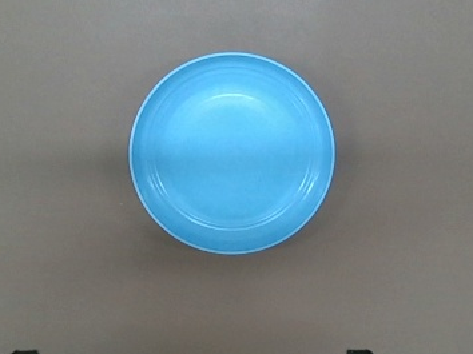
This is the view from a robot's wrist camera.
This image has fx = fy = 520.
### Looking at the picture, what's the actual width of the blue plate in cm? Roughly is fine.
Around 20 cm.

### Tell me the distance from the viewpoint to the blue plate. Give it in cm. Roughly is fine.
Around 52 cm.

